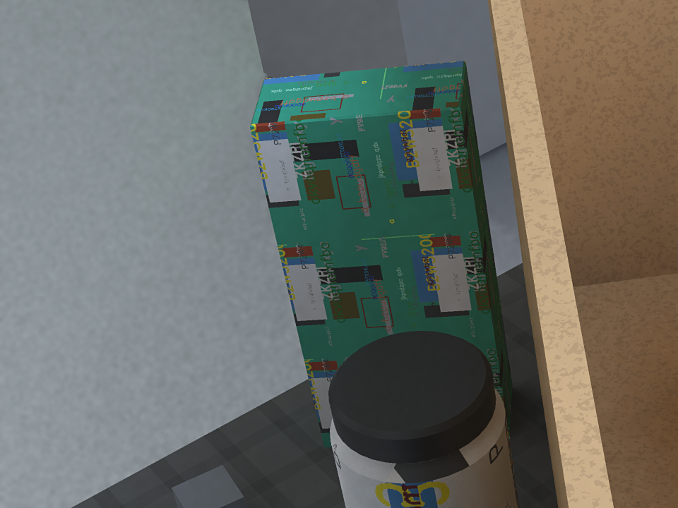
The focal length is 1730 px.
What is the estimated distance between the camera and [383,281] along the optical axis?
717 millimetres

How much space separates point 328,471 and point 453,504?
16.6cm

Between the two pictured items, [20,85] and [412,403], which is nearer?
[412,403]

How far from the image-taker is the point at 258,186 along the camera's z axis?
8.262 ft

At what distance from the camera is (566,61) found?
765mm

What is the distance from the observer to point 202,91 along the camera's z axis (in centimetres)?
277.7

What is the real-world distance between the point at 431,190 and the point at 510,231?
5.400ft

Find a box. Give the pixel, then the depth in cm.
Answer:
(379, 214), 69.7 cm

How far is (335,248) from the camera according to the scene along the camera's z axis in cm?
71.0

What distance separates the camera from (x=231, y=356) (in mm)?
2203

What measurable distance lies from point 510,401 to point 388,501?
0.593ft

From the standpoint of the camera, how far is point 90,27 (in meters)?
3.03

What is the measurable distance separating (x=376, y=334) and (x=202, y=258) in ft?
5.48

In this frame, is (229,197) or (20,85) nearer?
(229,197)

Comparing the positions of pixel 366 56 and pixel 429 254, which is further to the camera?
pixel 366 56

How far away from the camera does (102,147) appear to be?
2686mm

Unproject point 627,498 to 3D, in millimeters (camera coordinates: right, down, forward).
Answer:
(119, 101, 716)

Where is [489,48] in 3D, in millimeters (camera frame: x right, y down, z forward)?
(208, -286, 2402)
